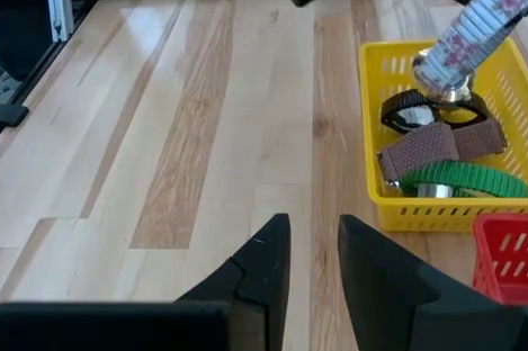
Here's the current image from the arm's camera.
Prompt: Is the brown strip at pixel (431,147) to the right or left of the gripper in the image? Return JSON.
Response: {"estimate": "right"}

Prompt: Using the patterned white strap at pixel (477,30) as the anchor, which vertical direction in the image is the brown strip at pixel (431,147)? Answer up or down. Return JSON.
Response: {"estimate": "down"}

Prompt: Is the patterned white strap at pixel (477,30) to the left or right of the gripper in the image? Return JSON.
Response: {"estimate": "right"}

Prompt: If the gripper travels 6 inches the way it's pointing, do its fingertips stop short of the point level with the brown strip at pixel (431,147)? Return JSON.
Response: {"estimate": false}

